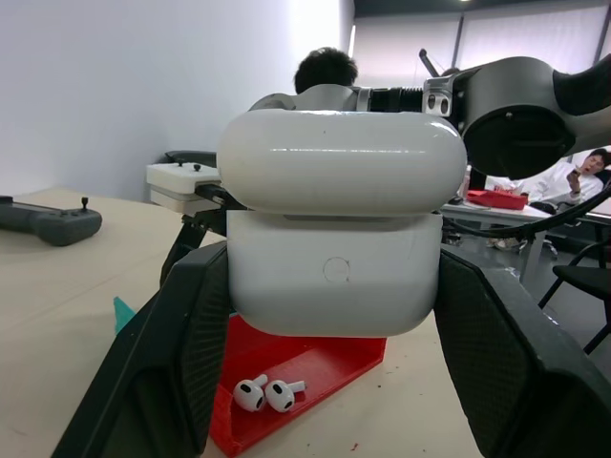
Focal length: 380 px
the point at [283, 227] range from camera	8.4 cm
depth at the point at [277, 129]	7.7 cm
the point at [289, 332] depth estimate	9.1 cm
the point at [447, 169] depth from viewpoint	7.5 cm
